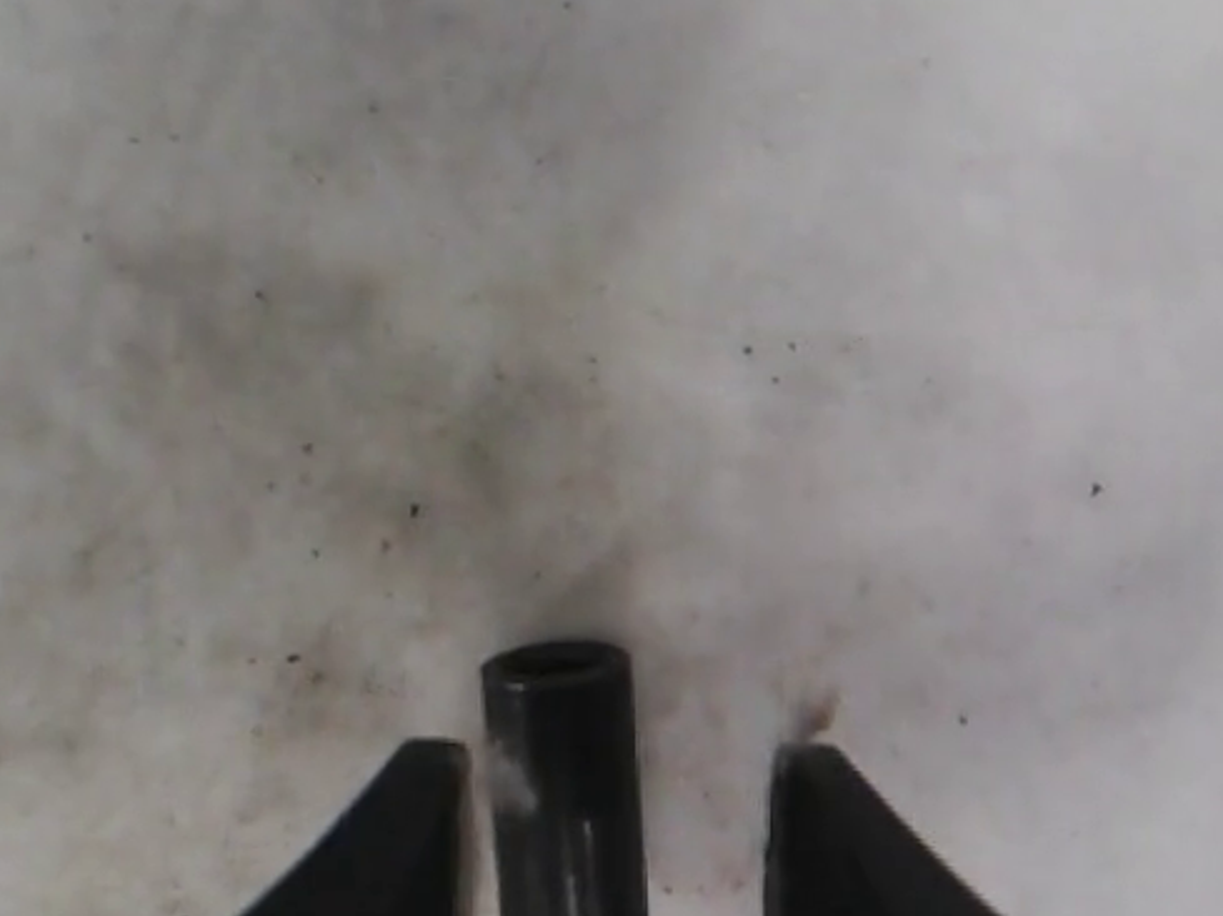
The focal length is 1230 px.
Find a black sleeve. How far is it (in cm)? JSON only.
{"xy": [566, 807], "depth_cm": 14.3}
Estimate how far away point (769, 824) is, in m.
0.16
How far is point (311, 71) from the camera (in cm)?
14.6
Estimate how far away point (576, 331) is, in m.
0.15
